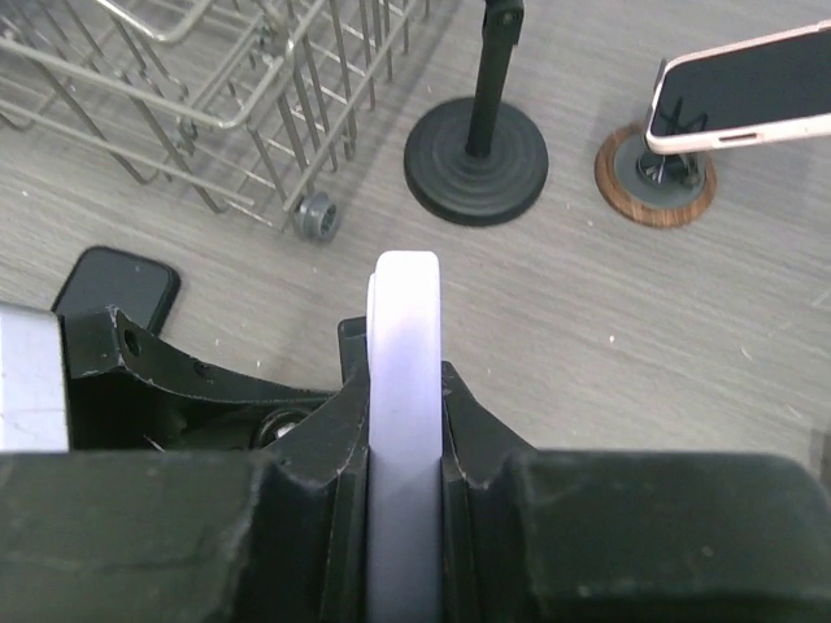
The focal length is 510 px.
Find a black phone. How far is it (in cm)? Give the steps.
Location: (136, 284)
Opposite edges: (69, 277), (172, 303)
Apparent size = √((172 − 69)² + (303 − 277)²) = 106 px
Physical size ≈ 7.8 cm
Distance = focal length × physical size ÷ apparent size = 510 × 7.8 ÷ 106 = 37.5 cm
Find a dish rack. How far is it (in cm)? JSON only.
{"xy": [212, 68], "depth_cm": 42.9}
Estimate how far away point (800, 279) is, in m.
0.371
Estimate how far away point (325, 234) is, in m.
0.362
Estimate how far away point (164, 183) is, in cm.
39.6
